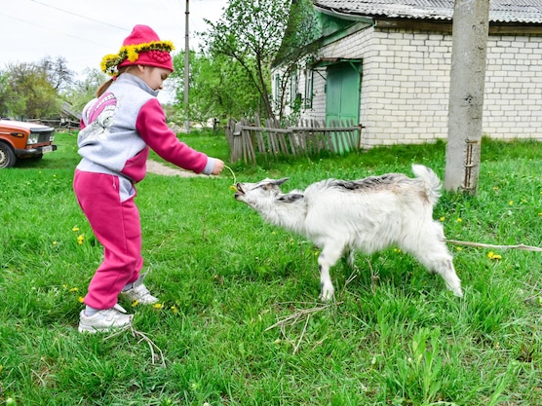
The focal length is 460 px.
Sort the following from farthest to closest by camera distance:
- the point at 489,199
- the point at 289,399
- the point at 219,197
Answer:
the point at 219,197 → the point at 489,199 → the point at 289,399

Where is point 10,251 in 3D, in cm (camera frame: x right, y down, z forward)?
(-243, 45, 429)

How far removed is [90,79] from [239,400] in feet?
185

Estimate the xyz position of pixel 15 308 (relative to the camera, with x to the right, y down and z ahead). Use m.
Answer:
(-1.74, 0.72, 3.12)

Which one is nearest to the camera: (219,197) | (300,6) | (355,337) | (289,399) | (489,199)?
(289,399)

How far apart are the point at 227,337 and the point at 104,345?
28.0 inches

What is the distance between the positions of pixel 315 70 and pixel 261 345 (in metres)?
13.2

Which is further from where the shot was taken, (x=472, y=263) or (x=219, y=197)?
(x=219, y=197)

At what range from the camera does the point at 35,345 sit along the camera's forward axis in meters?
2.72

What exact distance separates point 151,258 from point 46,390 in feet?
6.46

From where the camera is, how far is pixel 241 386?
2.31m

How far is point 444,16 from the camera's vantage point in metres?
10.8

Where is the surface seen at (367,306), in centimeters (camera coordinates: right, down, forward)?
(62, 66, 289)

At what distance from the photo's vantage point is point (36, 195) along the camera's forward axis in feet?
23.2

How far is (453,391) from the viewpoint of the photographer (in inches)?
84.9

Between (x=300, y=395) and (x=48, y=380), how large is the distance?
1.33 metres

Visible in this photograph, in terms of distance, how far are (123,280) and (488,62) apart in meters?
11.3

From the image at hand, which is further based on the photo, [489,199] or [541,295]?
[489,199]

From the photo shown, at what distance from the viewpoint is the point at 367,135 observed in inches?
447

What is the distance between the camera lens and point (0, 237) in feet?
15.1

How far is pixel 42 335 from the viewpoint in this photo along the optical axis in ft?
8.99

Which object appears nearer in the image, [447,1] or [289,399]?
[289,399]

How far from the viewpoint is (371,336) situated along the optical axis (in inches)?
107
